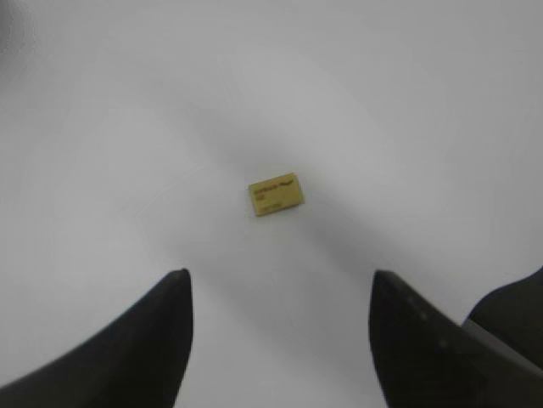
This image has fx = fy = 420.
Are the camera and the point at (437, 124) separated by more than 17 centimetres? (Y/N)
Y.

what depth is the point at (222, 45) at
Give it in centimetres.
28.9 centimetres.

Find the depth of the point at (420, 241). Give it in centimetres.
28.4 centimetres.

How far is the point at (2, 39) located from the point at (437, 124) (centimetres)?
30.0 centimetres.

